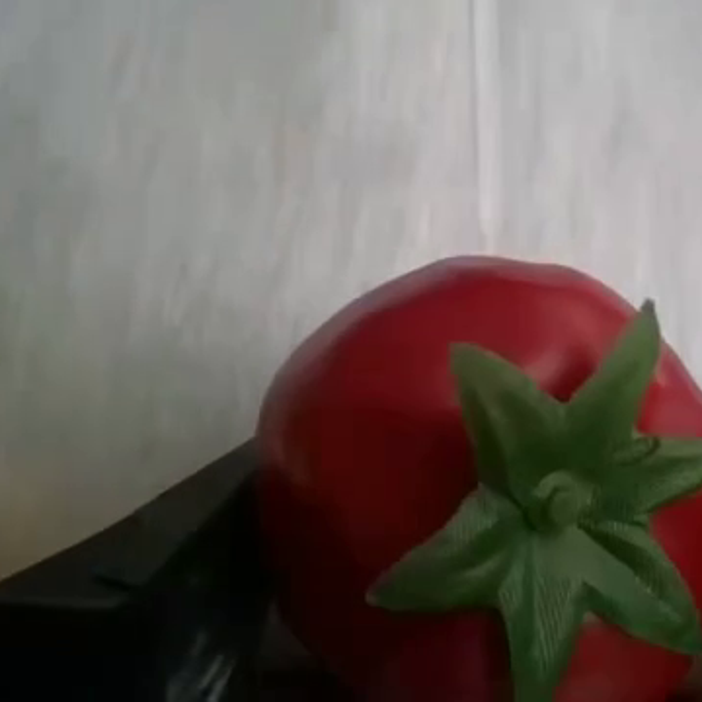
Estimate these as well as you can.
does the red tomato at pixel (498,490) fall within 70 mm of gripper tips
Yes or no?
Yes.
